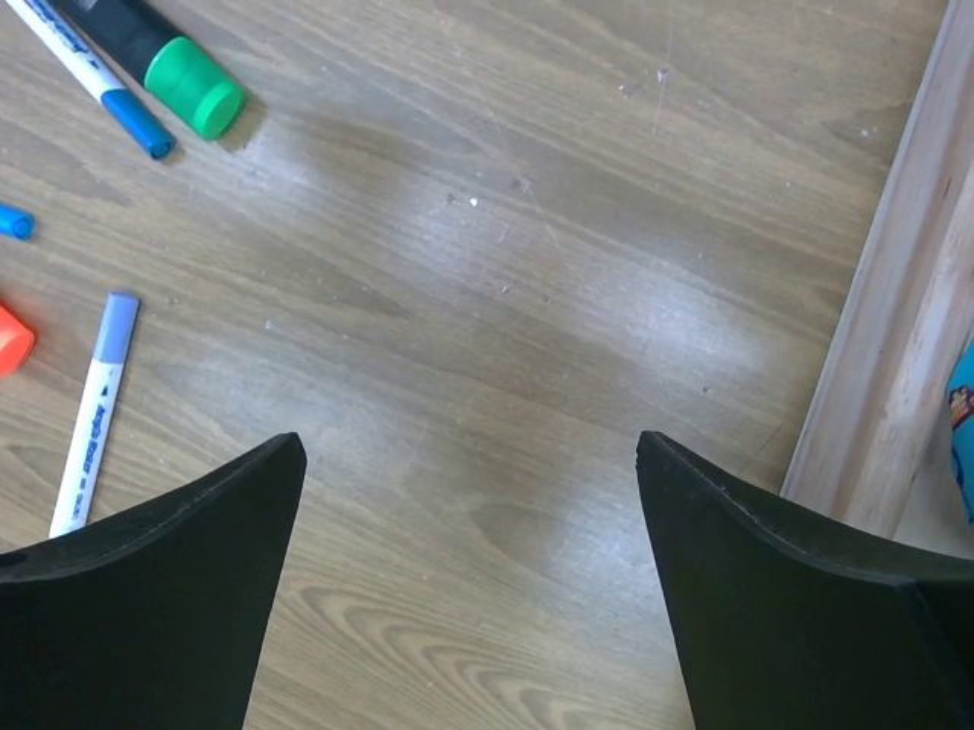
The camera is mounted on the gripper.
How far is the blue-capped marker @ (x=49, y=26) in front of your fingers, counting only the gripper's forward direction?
approximately 18.7 centimetres
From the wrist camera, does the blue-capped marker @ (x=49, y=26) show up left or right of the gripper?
left
